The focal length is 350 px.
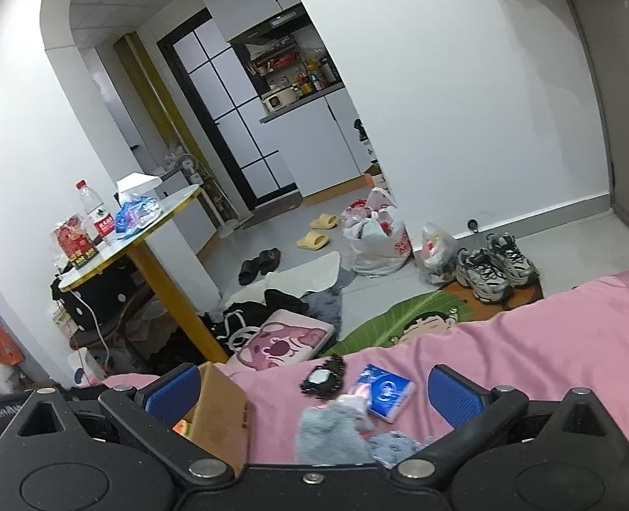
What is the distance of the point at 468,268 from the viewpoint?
3.660ft

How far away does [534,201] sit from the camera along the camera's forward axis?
119.0cm

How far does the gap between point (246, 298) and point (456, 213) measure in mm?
1128

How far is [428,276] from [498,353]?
94.7 centimetres

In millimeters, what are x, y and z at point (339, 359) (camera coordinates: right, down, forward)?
(35, 141, 471)

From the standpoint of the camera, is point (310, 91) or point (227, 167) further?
point (227, 167)

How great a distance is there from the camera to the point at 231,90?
2839 millimetres

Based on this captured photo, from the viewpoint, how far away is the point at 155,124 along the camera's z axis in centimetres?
297.0

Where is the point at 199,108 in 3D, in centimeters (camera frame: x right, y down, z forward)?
(-104.4, -136.5, 295.2)

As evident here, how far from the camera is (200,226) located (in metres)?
2.960

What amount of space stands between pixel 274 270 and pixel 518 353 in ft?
5.728

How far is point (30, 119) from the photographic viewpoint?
129.3cm

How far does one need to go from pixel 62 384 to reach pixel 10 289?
584 millimetres

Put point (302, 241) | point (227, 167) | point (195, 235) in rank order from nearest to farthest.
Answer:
point (302, 241) → point (195, 235) → point (227, 167)

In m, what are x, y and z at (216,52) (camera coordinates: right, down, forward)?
(-0.847, -1.799, 2.662)

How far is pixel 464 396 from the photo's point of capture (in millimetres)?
99

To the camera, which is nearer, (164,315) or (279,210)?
(164,315)

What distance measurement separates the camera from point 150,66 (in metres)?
2.741

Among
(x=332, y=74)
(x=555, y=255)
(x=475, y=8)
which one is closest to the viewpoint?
(x=475, y=8)

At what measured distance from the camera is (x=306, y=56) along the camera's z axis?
248.0 centimetres

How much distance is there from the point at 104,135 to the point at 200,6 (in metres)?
1.833

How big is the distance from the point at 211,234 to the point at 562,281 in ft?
8.970
